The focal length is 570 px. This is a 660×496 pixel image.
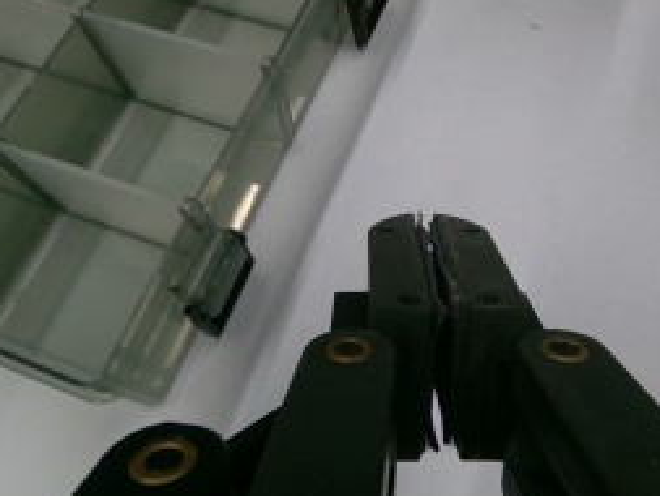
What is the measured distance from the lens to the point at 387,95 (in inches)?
8.13

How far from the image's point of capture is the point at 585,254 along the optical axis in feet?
0.573

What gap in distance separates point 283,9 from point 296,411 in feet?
0.603

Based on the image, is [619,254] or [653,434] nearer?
[653,434]

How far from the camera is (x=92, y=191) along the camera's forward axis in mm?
165

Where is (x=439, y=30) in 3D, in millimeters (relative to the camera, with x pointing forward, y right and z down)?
(216, 42, -84)

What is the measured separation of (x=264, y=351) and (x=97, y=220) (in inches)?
2.82

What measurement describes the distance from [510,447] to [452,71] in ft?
0.528

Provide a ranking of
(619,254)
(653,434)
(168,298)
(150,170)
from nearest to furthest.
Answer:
(653,434) < (168,298) < (619,254) < (150,170)

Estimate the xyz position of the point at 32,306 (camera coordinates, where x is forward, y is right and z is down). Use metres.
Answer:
(0.187, -0.093, 0.019)

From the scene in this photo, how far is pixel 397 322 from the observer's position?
0.081m

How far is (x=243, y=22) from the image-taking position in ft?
0.741

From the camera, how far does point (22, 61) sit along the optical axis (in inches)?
8.82

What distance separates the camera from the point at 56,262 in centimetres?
19.2

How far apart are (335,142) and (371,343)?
0.444ft

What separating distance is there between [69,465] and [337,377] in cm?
13.3

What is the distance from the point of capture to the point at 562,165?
0.617ft

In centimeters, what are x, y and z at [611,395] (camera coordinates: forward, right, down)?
(6.2, 3.2, 1.7)

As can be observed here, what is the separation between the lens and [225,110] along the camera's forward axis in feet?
0.642

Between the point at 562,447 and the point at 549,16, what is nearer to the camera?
the point at 562,447

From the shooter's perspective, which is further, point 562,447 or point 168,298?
point 168,298

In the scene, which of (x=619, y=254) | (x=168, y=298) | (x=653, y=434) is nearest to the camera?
(x=653, y=434)

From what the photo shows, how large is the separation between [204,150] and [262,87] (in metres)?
0.051
